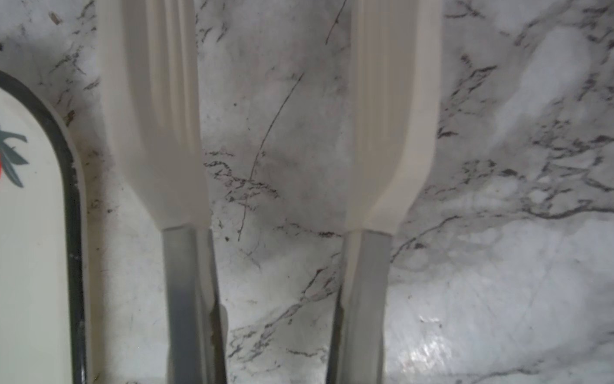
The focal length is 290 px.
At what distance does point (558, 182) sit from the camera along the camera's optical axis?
0.116 metres

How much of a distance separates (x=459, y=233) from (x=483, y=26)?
7.1 centimetres

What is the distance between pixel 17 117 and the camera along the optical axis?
110 millimetres

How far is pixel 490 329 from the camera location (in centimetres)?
11.9

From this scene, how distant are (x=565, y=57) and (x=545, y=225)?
0.055 m

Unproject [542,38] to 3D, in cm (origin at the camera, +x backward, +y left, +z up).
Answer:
(-11.3, -8.2, 5.0)

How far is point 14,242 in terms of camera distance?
0.120 m

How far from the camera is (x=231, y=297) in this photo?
0.399 feet

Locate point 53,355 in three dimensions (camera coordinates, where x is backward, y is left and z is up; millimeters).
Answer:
(-122, 119, -72)

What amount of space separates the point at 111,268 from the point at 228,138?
0.077m

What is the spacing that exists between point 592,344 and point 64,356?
22.1 cm

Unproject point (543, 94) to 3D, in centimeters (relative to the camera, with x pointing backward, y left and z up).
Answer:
(-11.4, -8.3, 3.2)

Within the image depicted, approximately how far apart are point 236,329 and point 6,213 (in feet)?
0.378

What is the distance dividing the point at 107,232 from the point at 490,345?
166mm

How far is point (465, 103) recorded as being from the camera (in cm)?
11.5

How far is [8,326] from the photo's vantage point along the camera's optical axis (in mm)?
123

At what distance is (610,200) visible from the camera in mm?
115

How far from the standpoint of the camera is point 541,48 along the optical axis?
11.3cm
